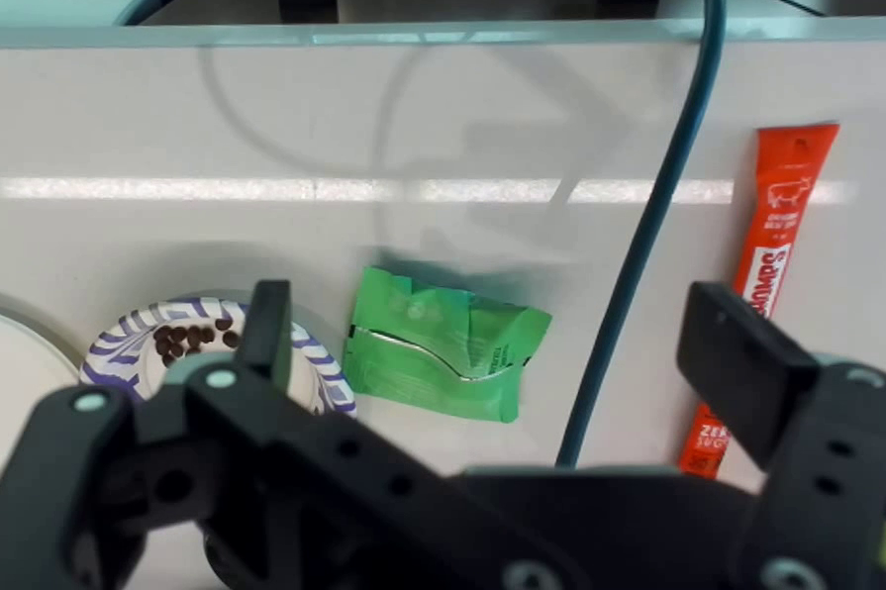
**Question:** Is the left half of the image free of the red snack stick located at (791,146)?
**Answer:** yes

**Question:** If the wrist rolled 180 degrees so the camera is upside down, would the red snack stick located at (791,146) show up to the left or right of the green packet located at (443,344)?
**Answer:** left

